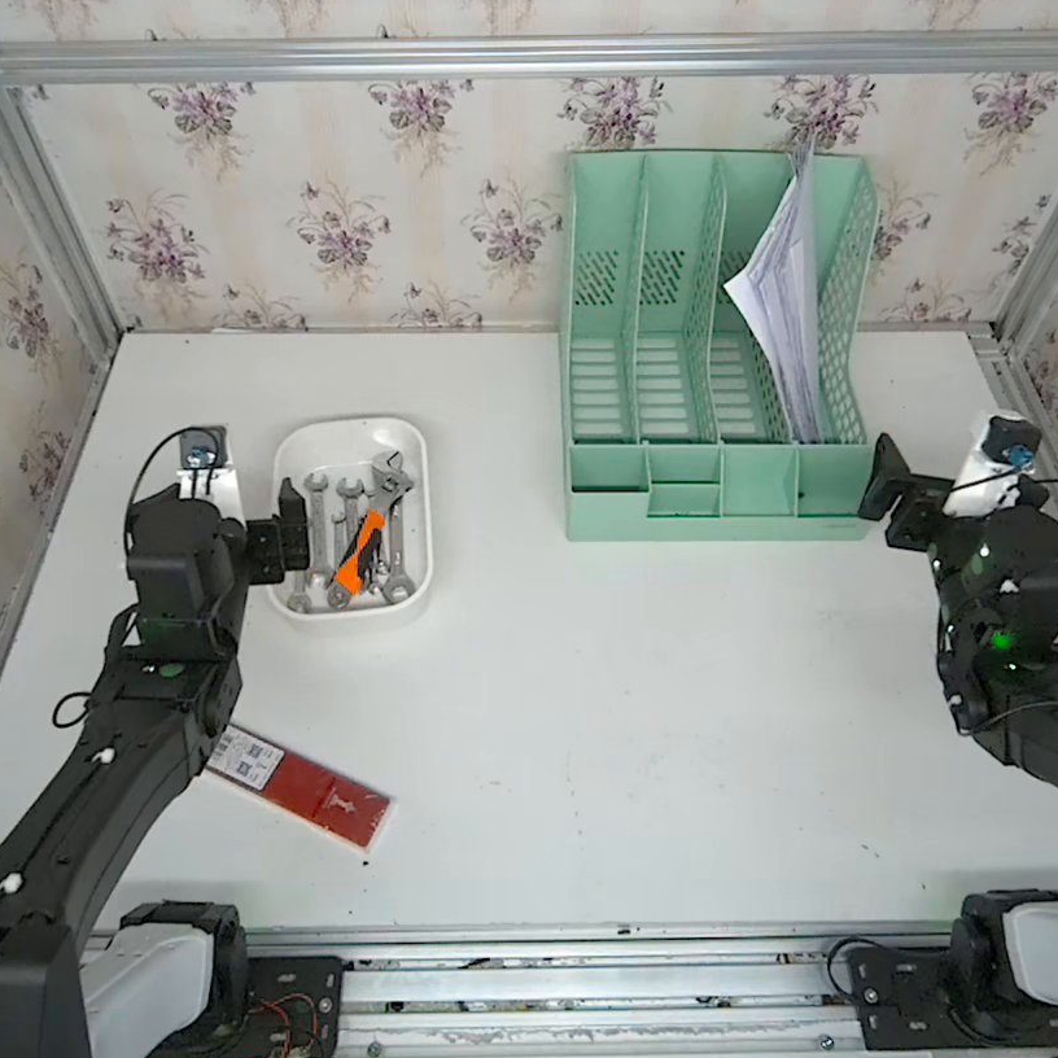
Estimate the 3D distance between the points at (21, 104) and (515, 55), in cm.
52.7
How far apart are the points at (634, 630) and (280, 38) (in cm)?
70.7
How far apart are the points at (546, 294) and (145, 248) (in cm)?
50.0
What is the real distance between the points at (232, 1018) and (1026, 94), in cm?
114.4
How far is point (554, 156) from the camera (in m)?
1.092
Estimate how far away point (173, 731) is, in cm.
57.6
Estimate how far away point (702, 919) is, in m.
0.797
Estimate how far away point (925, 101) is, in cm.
104.5
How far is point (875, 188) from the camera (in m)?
1.121
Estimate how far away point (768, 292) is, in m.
0.903
